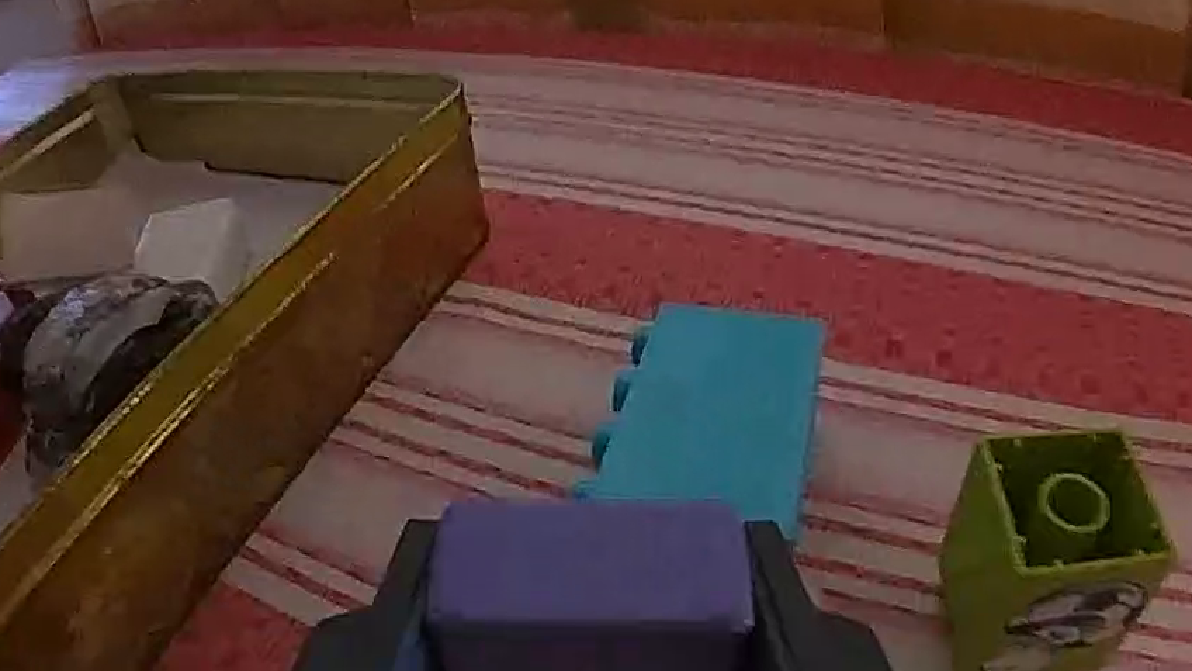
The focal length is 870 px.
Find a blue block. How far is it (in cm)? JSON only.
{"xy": [718, 397], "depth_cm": 17.3}
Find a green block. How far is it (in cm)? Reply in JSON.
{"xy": [1054, 549], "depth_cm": 12.7}
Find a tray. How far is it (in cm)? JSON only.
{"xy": [48, 632], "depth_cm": 13.5}
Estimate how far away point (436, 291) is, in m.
0.258
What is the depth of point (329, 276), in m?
0.207
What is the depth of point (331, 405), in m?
0.216
